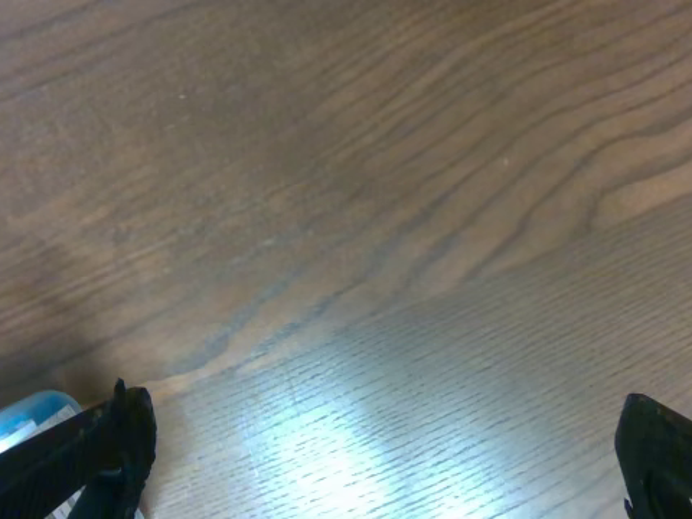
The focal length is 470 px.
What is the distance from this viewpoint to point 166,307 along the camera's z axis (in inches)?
10.94

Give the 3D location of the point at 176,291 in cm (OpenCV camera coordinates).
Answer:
(-9.6, 1.9, 27.6)

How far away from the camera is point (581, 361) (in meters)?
0.263

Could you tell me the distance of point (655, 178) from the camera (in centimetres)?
24.6

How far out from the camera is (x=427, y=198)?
25.7 centimetres

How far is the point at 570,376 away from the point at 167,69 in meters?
0.284

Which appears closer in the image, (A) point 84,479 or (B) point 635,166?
(A) point 84,479

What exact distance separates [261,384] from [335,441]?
2.21 inches

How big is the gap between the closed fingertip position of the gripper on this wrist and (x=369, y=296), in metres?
0.174

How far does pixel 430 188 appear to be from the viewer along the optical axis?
0.841 feet

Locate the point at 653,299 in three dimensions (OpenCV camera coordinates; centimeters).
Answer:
(17.8, 2.3, 25.5)

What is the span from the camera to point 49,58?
0.857 ft

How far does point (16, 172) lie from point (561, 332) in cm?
32.0

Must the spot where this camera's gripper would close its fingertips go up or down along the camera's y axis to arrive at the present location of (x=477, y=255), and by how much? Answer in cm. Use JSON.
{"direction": "up", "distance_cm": 3.7}

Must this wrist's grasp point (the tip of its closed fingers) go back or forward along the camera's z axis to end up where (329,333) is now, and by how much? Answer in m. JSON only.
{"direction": "forward", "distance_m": 0.178}

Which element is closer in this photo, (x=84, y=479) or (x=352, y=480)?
(x=84, y=479)

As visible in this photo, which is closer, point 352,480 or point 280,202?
point 280,202

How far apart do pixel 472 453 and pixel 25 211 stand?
0.293 m

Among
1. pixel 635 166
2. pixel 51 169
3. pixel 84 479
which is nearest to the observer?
pixel 84 479

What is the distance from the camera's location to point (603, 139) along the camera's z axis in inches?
9.65

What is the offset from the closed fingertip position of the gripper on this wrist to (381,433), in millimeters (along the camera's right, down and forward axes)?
(14, 69, 185)

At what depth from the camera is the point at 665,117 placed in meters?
0.241

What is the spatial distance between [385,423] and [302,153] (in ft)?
0.537

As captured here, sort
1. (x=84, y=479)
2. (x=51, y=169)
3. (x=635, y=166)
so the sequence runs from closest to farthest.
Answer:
1. (x=84, y=479)
2. (x=635, y=166)
3. (x=51, y=169)

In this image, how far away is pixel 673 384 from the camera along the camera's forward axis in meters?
0.261

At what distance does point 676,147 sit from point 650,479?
0.230 m

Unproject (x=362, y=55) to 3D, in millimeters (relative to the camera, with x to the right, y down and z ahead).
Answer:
(9, -109, 249)
